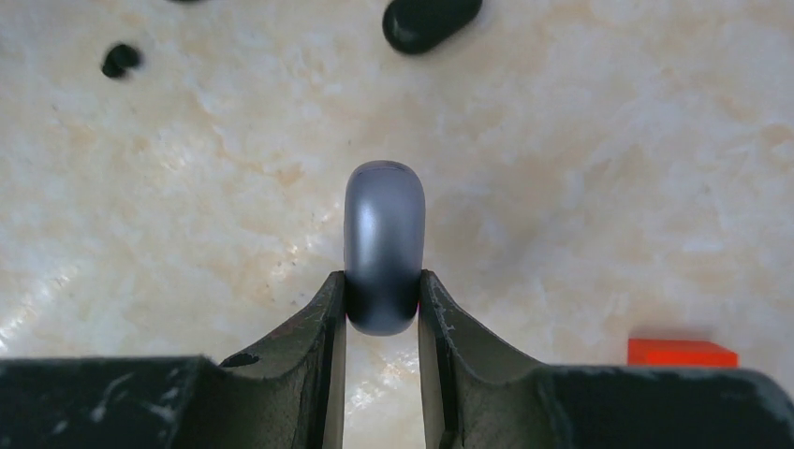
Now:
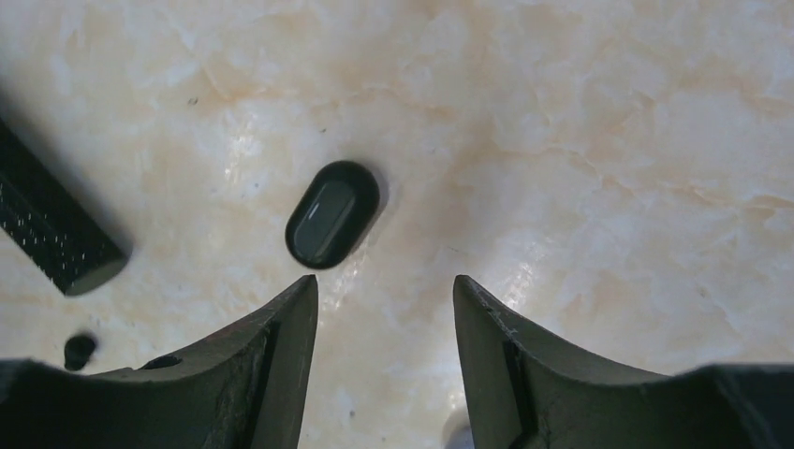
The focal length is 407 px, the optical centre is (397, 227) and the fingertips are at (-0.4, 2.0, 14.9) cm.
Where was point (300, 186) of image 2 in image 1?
out of view
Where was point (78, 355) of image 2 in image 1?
[123, 60]
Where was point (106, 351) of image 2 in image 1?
[148, 71]
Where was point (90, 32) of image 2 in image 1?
out of view
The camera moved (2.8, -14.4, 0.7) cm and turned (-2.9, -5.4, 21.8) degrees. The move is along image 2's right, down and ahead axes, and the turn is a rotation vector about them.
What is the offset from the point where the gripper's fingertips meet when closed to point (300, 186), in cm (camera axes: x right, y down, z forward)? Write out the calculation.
Same point in image 1: out of view, so can't triangulate
Estimated depth ≈ 24.6 cm
Right of the camera = (x − centre x) × depth / focal length = (300 − 397) × 24.6 / 407 = -5.9 cm
Down from the camera = (y − centre y) × depth / focal length = (186 − 227) × 24.6 / 407 = -2.5 cm
Offset = (right, down, depth) − fingertips = (-5.9, -2.5, 24.6) − (-0.4, 2.0, 14.9) = (-5.5, -4.5, 9.7) cm
Would the fingertips close on that exact spot? no
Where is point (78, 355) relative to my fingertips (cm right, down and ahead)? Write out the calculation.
Same point in image 1: (123, 60)
Lens distortion: small
Corrected for the turn = (123, 60) rotated by (2.9, 5.4, -21.8) degrees = (128, 150)
Parallax in y = 150 − 355 = -205 px
Pixels from centre = 150 − 227 = -77 px
Depth = (focal length × move down − pixels from centre × move ahead) / parallax = (407 × (-14.4) − (-77) × 0.7) / (-205) = (-5860.8 − (-53.9)) / (-205) = -5806.9 / (-205) = 28.3 cm
Right of the camera ≈ -22.6 cm
Down from the camera ≈ 9.1 cm
Offset = (right, down, depth) − fingertips = (-22.6, 9.1, 28.3) − (-0.4, 2.0, 14.9) = (-22.2, 7.1, 13.4) cm
Would the fingertips close on that exact spot? no
